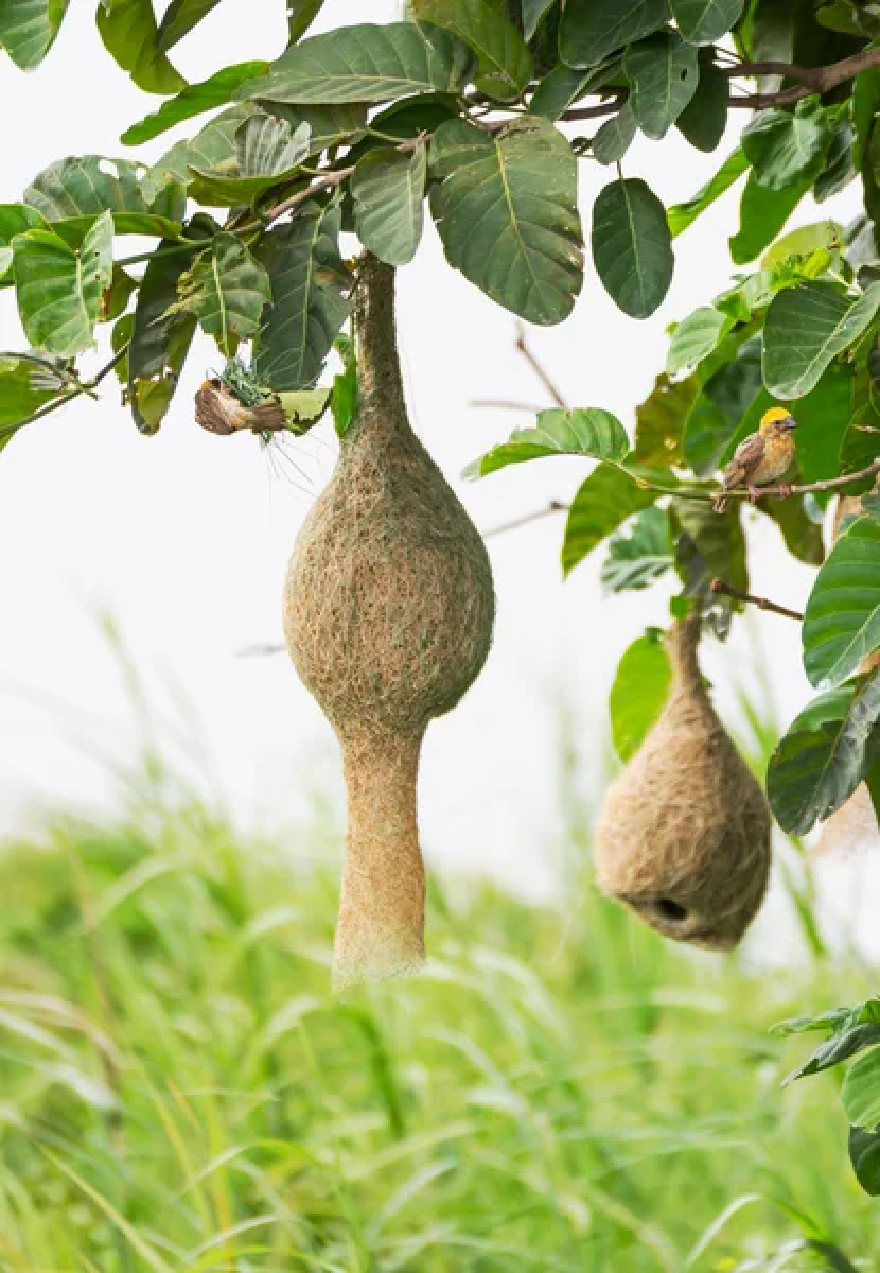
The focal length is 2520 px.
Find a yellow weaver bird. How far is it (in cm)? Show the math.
Pixel: (760, 457)
Opposite edges: (717, 512), (789, 416)
Size in pixels = sqrt((789 - 717)^2 + (512 - 416)^2) = 120 px
Actual size: about 12.2 cm
Depth = focal length * actual size / size in pixels = 2520 * 12.2 / 120 = 256.2 cm
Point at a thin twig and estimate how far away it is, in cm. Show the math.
Pixel: (753, 599)
Opposite edges: (711, 584), (802, 618)
Size in pixels = sqrt((802 - 711)^2 + (618 - 584)^2) = 97 px
Actual size: about 10.4 cm
Depth = focal length * actual size / size in pixels = 2520 * 10.4 / 97 = 270.2 cm
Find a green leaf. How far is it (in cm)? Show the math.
Pixel: (367, 66)
Opposite edges: (240, 90), (469, 54)
Size in pixels = sqrt((469 - 240)^2 + (90 - 54)^2) = 232 px
Actual size: about 21.3 cm
Depth = focal length * actual size / size in pixels = 2520 * 21.3 / 232 = 231.4 cm
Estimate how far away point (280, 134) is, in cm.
228.2
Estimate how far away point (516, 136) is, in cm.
230.0
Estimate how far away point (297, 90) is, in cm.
230.5
